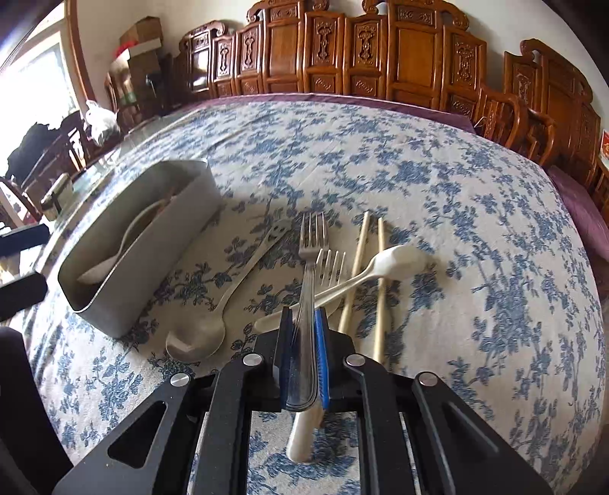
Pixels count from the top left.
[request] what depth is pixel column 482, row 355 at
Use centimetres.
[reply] 12.8
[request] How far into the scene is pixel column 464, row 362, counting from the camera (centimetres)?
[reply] 12.9
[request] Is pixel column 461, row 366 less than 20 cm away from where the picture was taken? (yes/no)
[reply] yes
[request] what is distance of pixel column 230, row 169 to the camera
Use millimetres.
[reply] 315
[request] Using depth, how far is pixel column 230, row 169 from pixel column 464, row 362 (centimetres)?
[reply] 35.7
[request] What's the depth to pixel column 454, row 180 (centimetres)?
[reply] 26.2
